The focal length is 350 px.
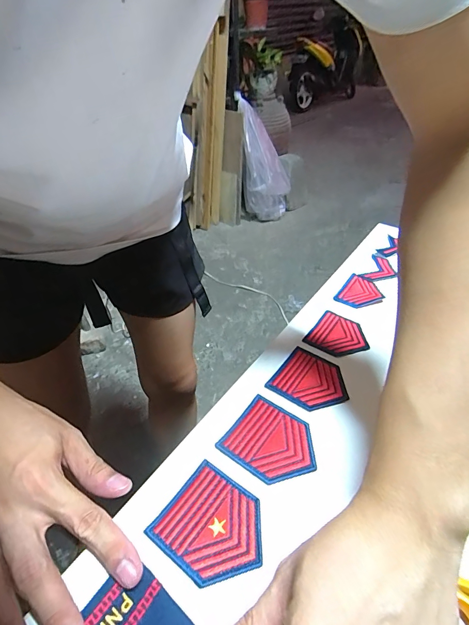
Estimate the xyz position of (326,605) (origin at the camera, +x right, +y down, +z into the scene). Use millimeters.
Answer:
(42, 133, 160)

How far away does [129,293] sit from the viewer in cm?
49.0

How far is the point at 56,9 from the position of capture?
0.476 feet

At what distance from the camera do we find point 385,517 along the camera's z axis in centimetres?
18.3

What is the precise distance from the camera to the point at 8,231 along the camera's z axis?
375 millimetres

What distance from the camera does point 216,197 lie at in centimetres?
201.7

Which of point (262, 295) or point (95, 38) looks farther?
point (262, 295)

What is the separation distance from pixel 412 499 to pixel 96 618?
7.44 inches

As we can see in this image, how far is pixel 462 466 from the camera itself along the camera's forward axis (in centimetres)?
18.3

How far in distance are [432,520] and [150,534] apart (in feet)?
0.57

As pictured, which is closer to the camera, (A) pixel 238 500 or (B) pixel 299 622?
(B) pixel 299 622

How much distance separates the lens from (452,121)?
0.20 meters

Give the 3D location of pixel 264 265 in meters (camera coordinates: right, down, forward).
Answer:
(0.153, -0.237, 1.784)

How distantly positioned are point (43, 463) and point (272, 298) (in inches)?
53.86

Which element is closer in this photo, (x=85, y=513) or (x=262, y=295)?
(x=85, y=513)

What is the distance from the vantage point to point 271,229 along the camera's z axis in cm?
211.6

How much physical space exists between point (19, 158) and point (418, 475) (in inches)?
10.83

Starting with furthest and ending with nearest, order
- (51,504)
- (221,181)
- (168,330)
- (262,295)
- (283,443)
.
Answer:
1. (221,181)
2. (262,295)
3. (168,330)
4. (283,443)
5. (51,504)

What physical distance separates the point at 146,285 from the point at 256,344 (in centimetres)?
89.5

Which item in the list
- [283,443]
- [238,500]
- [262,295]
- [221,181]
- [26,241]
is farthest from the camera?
[221,181]

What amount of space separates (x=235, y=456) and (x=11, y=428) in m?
0.16

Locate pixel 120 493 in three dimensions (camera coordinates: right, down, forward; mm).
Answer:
(-82, 130, 253)

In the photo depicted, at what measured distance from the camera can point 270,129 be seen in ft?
6.88
